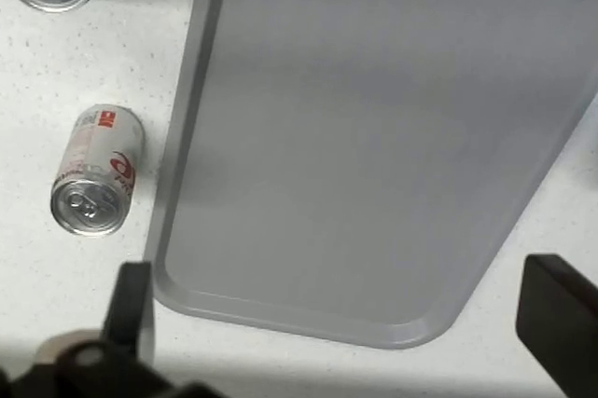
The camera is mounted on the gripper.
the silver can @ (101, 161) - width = 5.4 centimetres.
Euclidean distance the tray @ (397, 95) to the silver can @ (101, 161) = 23.4 centimetres.
